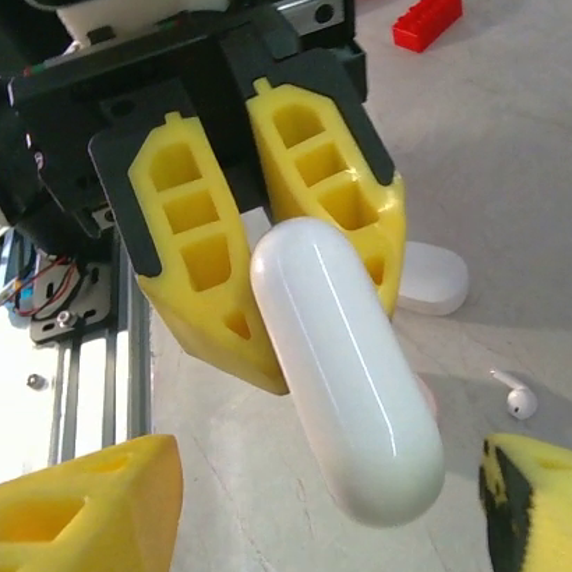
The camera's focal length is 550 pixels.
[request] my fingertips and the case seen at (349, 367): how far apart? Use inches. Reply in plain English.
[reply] The case seen at (349, 367) lies roughly 0.7 in from the fingertips.
